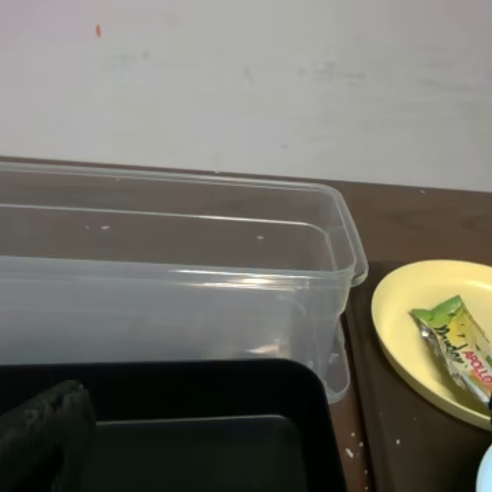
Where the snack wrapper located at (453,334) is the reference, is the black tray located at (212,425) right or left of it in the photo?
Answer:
left
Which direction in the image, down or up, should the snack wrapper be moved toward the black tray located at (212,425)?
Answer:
down
